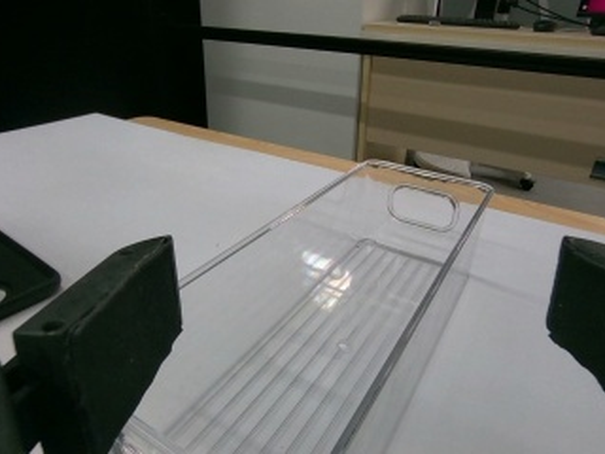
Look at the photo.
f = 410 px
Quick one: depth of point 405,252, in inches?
13.2 in
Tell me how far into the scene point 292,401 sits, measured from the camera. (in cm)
21.2 cm
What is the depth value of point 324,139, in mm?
1685 mm
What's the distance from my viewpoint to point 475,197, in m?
0.283 m
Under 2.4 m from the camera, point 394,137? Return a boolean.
True
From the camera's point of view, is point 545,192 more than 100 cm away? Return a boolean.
True
